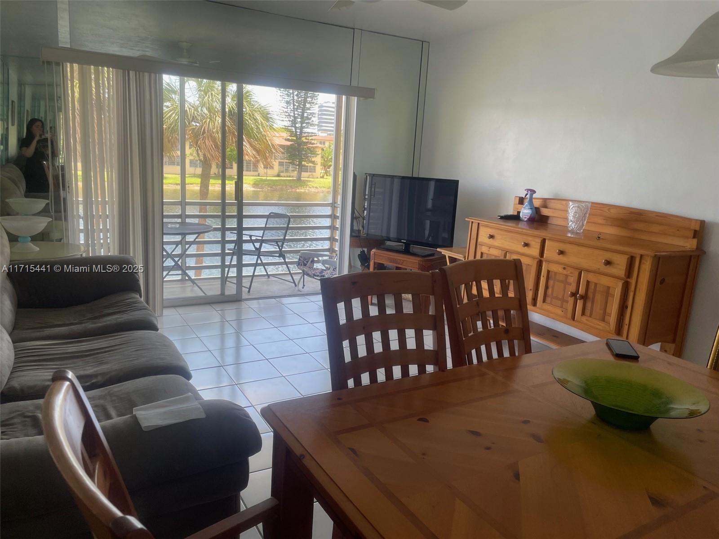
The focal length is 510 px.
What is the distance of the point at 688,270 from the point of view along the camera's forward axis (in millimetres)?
3021

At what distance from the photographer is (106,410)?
5.82 ft

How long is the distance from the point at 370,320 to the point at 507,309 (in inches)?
23.1

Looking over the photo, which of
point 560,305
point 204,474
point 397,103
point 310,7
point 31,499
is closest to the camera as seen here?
point 31,499

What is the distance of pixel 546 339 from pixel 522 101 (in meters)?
2.00

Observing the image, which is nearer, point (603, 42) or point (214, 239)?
point (603, 42)

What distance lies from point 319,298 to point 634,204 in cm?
293

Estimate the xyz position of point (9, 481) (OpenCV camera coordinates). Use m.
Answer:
(-0.85, 0.51, 1.23)

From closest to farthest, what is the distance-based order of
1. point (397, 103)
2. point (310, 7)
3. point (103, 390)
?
point (103, 390) → point (310, 7) → point (397, 103)

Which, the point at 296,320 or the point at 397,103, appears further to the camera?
the point at 397,103

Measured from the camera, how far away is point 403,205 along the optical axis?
486cm

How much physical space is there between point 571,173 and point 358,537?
3.58m

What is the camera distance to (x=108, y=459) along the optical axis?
0.91m

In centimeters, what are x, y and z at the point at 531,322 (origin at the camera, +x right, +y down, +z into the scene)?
(133, 41, 392)

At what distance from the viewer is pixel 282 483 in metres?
1.13

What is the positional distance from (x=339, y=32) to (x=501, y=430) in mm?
4516

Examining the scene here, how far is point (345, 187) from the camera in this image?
5168 mm

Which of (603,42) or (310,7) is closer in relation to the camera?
(603,42)

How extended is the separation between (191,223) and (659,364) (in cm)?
389

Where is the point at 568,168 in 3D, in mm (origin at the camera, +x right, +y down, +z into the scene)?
(1579, -767, 3846)

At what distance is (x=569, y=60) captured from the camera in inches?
150

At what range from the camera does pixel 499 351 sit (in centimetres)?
185

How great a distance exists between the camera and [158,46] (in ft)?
13.4
